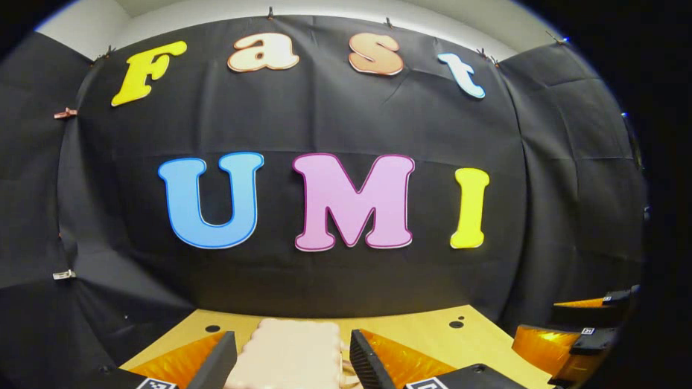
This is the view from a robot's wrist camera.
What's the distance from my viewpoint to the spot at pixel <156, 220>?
592 millimeters
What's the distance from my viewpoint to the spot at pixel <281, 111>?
656 millimeters
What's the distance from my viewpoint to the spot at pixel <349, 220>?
688 millimeters
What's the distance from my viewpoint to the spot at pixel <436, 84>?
739 millimeters
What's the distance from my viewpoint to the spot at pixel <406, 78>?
721 millimeters
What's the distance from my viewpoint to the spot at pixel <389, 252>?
715 millimeters
